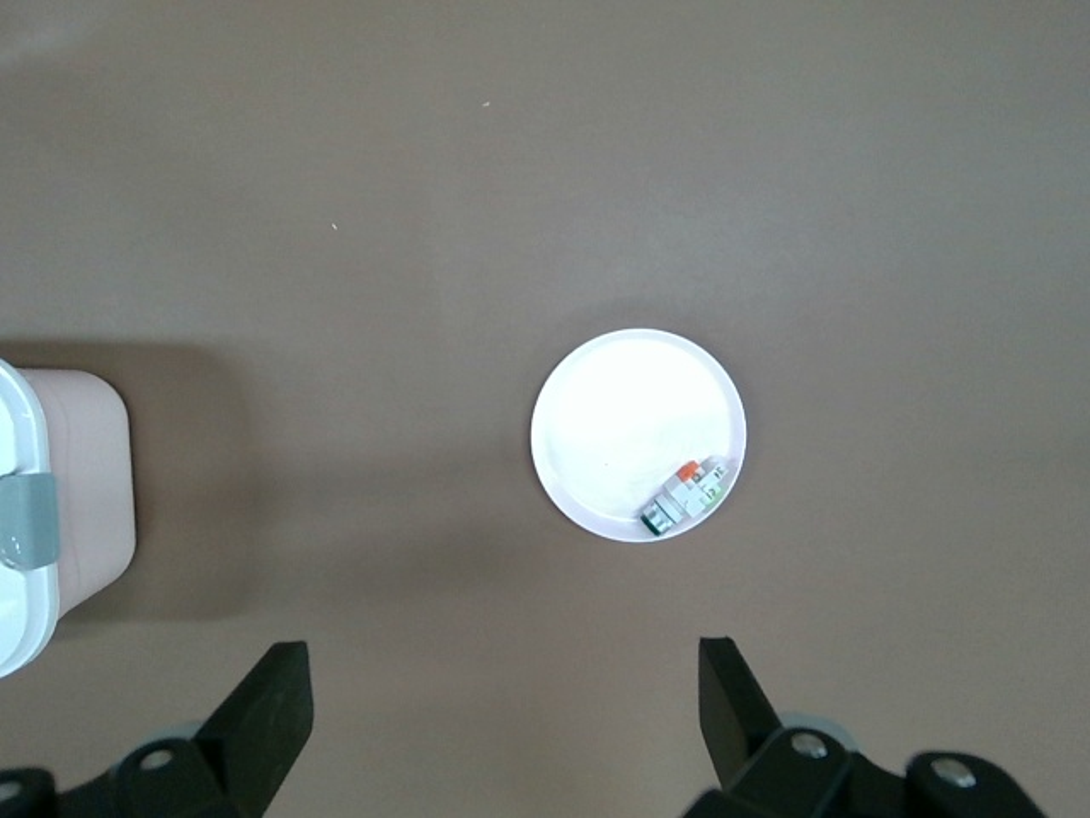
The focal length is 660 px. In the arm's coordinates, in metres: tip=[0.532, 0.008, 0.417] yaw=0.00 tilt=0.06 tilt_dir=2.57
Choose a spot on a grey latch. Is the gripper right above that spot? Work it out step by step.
Grey latch: pixel (28, 495)
Where the gripper would land: (554, 438)
Gap right in the image ≈ -0.347 m
Gap up in the image ≈ -0.014 m
Image right, in the arm's axes = (cos(yaw), sin(yaw)) = (cos(0.00), sin(0.00)) = (1.000, 0.000)
Image up, in the arm's axes = (-sin(yaw), cos(yaw)) = (0.000, 1.000)
Move = gap right * image right + gap up * image up = -0.347 * (1.000, 0.000) + (-0.014) * (0.000, 1.000) = (-0.347, -0.014) m
Target = tip + move = (0.532, 0.008) + (-0.347, -0.014) = (0.185, -0.006) m
Length of the move = sqrt((-0.347)^2 + (-0.014)^2) = 0.347 m
Lined up (within 0.02 m)? 0.347 >= 0.02, so no
